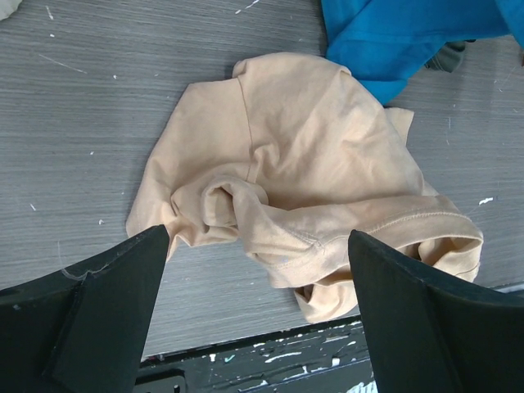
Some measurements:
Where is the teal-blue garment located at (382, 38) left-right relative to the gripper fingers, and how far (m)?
right: 0.125 m
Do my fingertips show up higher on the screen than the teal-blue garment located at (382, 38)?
no
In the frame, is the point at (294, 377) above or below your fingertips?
below
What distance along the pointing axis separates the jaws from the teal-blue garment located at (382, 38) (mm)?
251 mm
